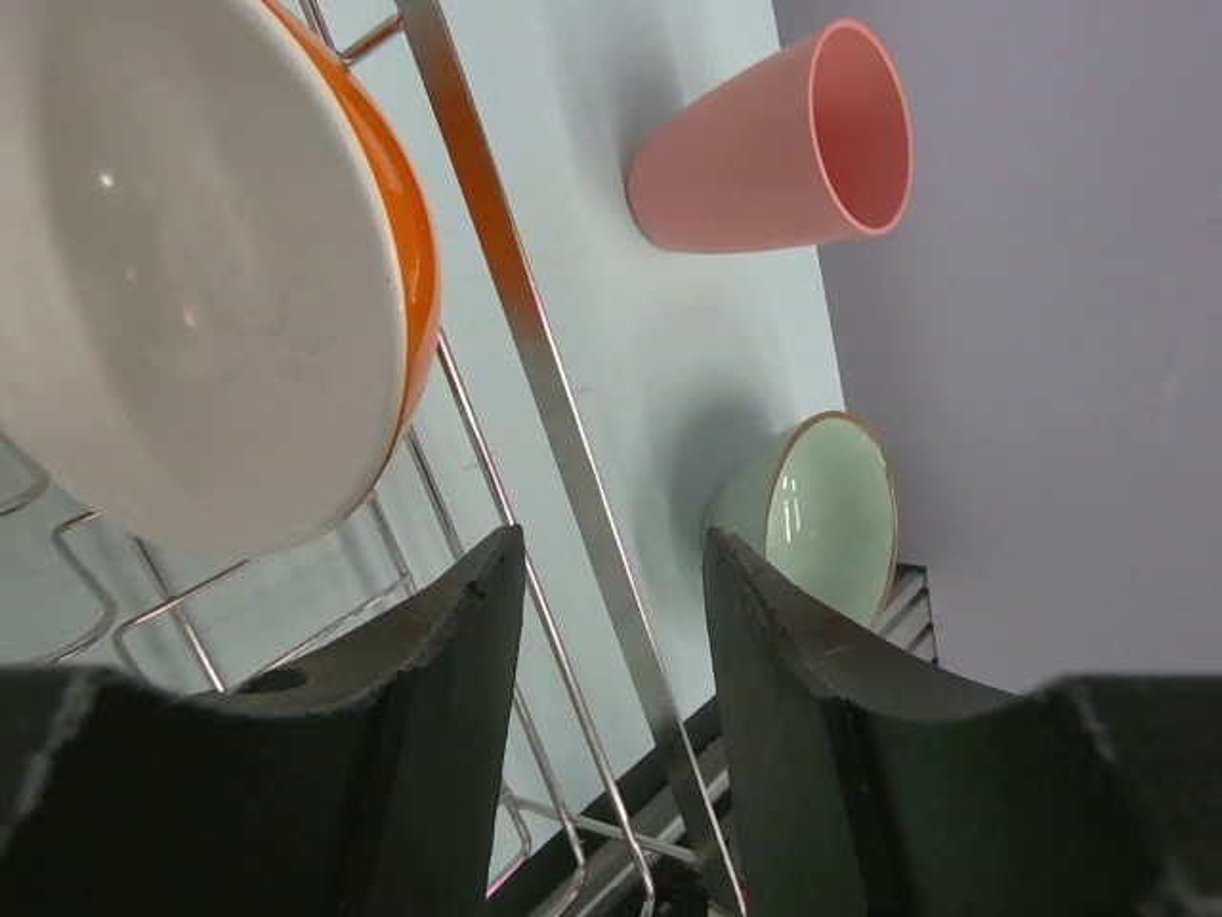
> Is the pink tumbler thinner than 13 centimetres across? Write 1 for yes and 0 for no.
1
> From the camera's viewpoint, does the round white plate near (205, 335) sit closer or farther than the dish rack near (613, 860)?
closer
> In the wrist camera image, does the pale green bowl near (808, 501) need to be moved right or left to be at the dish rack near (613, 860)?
left
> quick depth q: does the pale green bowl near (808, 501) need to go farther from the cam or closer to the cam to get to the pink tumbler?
closer
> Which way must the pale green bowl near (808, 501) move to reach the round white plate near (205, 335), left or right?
left
